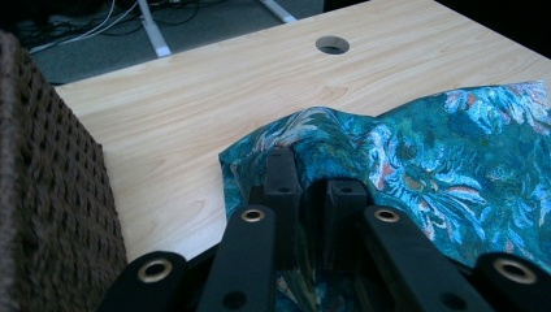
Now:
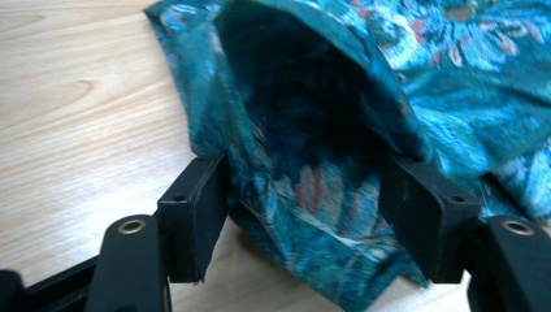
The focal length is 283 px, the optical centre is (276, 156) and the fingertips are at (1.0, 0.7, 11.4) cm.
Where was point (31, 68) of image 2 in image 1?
[168, 196]
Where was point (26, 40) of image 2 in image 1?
[160, 178]
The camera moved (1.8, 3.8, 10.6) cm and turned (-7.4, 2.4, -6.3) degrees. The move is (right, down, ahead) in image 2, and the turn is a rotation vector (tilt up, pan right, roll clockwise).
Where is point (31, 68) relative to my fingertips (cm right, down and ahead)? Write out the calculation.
Match in image 1: (168, 196)
Lens distortion: small
Corrected for the turn = (168, 196) rotated by (7.4, -2.4, 6.3) degrees = (153, 147)
Shift in x = 153 - 31 = 122 px
Pixels from centre = 153 - 276 = -123 px
Depth = (focal length * move right - pixels from centre * move ahead) / shift = (283 * 1.8 - (-123) * 10.6) / 122 = (509.4 - (-1303.8)) / 122 = 1813.2 / 122 = 14.9 cm
Right of the camera = (x - centre x) * depth / focal length = (31 - 276) * 14.9 / 283 = -12.9 cm
Down from the camera = (y - centre y) * depth / focal length = (68 - 156) * 14.9 / 283 = -4.6 cm
Offset = (right, down, depth) - fingertips = (-12.9, -4.6, 14.9) - (1.0, 0.7, 11.4) = (-13.9, -5.3, 3.5) cm
Is that point where the fingertips would close? no
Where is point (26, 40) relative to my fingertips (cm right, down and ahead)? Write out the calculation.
Match in image 1: (160, 178)
Lens distortion: small
Corrected for the turn = (160, 178) rotated by (7.4, -2.4, 6.3) degrees = (146, 128)
Shift in x = 146 - 26 = 120 px
Pixels from centre = 146 - 276 = -130 px
Depth = (focal length * move right - pixels from centre * move ahead) / shift = (283 * 1.8 - (-130) * 10.6) / 120 = (509.4 - (-1378)) / 120 = 1887.4 / 120 = 15.7 cm
Right of the camera = (x - centre x) * depth / focal length = (26 - 276) * 15.7 / 283 = -13.9 cm
Down from the camera = (y - centre y) * depth / focal length = (40 - 156) * 15.7 / 283 = -6.4 cm
Offset = (right, down, depth) - fingertips = (-13.9, -6.4, 15.7) - (1.0, 0.7, 11.4) = (-14.9, -7.1, 4.3) cm
Is that point where the fingertips would close? no
